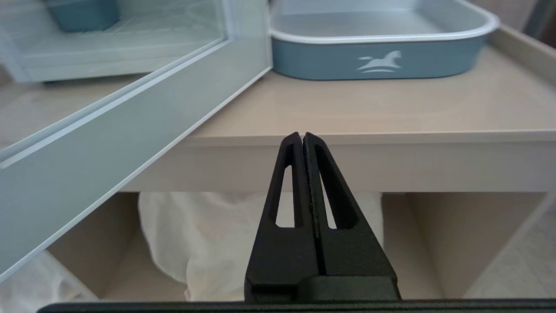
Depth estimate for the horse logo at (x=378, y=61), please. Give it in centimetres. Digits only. 37.7
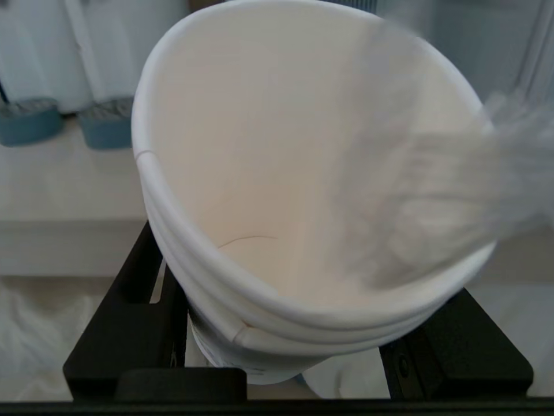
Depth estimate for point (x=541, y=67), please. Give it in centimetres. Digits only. 41.7
